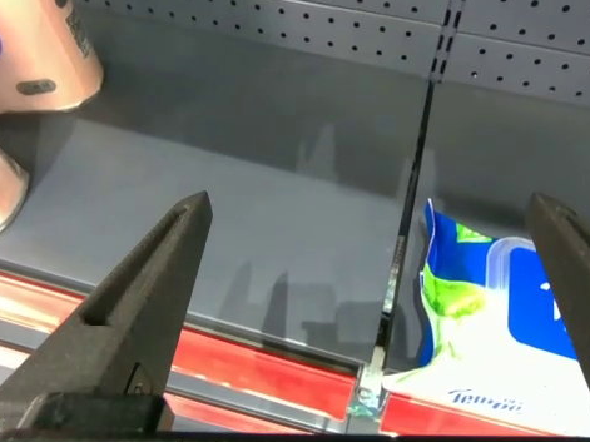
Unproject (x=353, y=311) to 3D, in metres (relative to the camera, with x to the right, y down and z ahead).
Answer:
(0.039, 0.059, 0.265)

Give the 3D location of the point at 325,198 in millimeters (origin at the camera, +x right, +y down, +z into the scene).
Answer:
(24, -17, 315)

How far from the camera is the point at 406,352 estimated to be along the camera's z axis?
0.249 meters

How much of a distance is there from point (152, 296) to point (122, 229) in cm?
23.9

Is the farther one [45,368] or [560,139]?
[560,139]

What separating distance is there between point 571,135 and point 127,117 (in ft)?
1.296

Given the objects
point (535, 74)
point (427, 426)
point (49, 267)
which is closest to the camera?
point (427, 426)

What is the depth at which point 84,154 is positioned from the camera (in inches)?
13.62

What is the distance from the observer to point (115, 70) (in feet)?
1.319

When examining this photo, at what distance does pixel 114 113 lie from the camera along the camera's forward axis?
0.371 meters

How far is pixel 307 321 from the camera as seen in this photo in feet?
0.863

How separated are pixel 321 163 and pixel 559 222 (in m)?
0.247

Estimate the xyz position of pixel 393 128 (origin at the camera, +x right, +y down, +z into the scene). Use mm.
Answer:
(88, -82, 356)

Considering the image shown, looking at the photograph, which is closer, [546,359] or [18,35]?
[546,359]

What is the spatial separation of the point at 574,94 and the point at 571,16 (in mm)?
78

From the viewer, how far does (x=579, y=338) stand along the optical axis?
8.6 centimetres

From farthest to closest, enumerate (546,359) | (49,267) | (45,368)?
(49,267) > (546,359) > (45,368)

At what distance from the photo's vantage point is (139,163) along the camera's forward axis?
34.0cm

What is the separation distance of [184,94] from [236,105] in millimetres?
50

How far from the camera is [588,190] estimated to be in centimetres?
31.2

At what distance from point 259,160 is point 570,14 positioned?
0.922 ft

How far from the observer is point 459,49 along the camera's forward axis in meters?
0.364

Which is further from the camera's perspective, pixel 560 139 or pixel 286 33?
pixel 286 33
